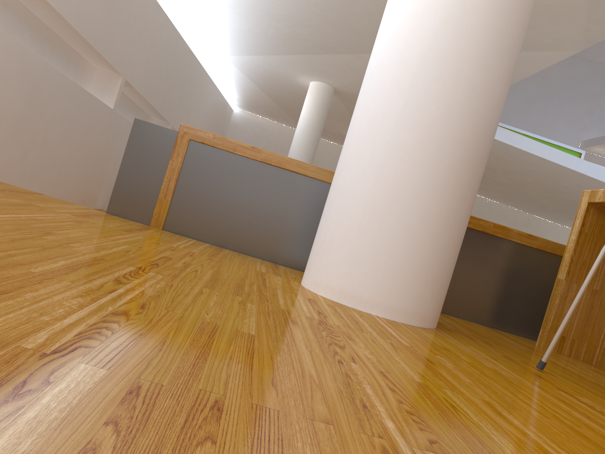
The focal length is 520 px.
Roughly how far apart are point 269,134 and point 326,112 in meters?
4.42

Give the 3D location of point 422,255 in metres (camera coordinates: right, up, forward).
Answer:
(0.32, -0.08, 1.41)

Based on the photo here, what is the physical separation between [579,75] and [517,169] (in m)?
5.48

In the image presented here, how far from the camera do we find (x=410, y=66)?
1.43 m

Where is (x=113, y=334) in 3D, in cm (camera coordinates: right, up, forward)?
(-20, -12, 57)

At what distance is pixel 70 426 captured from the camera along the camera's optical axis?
35 centimetres

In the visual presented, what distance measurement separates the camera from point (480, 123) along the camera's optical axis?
1436 mm

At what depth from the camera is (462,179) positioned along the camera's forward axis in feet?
4.71

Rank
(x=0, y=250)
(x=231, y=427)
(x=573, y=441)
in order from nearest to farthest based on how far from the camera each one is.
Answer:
(x=231, y=427) < (x=573, y=441) < (x=0, y=250)

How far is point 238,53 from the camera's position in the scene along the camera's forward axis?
8.27 metres

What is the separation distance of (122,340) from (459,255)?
176 centimetres

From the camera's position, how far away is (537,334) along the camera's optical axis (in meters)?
2.15

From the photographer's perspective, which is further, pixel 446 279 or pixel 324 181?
pixel 324 181

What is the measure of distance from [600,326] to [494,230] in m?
0.51

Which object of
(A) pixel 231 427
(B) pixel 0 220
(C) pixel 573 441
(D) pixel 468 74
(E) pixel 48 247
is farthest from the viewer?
(D) pixel 468 74

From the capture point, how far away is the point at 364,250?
4.64 feet

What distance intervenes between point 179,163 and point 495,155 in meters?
8.62

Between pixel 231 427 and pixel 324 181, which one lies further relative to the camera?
pixel 324 181

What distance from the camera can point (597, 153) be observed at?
44.1 ft

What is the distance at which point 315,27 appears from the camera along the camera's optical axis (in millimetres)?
6445

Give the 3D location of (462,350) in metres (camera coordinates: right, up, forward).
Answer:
(0.38, -0.29, 1.25)

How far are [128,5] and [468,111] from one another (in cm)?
305

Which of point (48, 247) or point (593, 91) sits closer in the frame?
point (48, 247)
